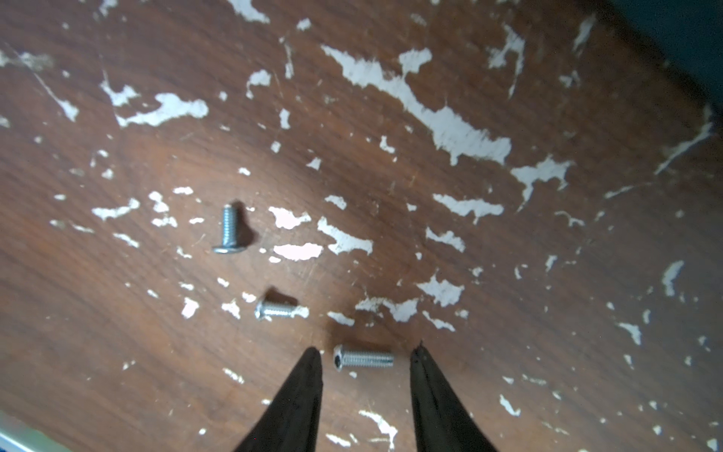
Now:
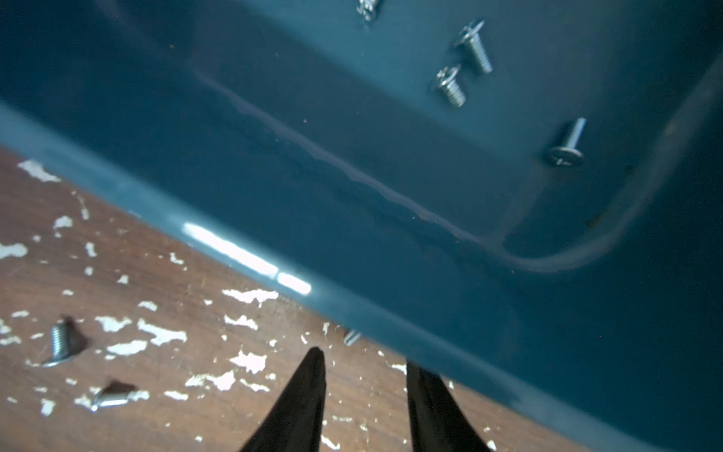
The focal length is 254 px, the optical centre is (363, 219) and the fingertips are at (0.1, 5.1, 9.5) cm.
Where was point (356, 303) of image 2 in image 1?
out of view
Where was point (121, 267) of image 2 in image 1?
[316, 147]
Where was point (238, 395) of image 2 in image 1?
[414, 330]
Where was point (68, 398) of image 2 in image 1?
[215, 301]
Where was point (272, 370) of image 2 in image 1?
[465, 306]
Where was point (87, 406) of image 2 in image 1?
[234, 314]
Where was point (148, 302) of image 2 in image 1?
[337, 197]
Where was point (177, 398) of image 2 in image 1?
[340, 322]
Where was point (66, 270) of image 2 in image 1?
[249, 142]
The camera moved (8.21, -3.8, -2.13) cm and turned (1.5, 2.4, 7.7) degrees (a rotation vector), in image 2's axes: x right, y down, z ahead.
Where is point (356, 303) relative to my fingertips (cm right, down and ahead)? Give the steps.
Same point in image 1: out of view, so can't triangulate
Depth by eye: about 6.3 cm
Right of the camera = (x - centre x) * depth / focal length = (356 - 363) * 6.3 / 254 = -0.2 cm
Down from the camera = (y - centre y) * depth / focal length = (303 - 219) * 6.3 / 254 = 2.1 cm
From the fingertips = (right, down, depth) - fingertips = (-0.2, 2.1, 6.3) - (0.1, 5.1, 9.5) = (-0.3, -3.0, -3.2) cm
Between the fingers? no
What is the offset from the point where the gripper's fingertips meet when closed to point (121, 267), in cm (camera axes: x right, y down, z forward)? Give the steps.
Same point in image 1: (316, 147)
Lens distortion: small
Without the rotation = (316, 147) rotated by (-1.5, -2.4, -7.7) degrees = (296, 161)
Shift in x = 296 - 121 = 175 px
Pixels from centre = 296 - 363 = -67 px
Depth = (focal length * move right - pixels from centre * move ahead) / shift = (254 * 8.21 - (-67) * (-2.13)) / 175 = (2085.34 - 142.71) / 175 = 1942.63 / 175 = 11.1 cm
Right of the camera = (x - centre x) * depth / focal length = (121 - 363) * 11.1 / 254 = -10.6 cm
Down from the camera = (y - centre y) * depth / focal length = (267 - 219) * 11.1 / 254 = 2.1 cm
From the fingertips = (right, down, depth) - fingertips = (-10.6, 2.1, 11.1) - (0.1, 5.1, 9.5) = (-10.7, -3.0, 1.6) cm
Between the fingers? no
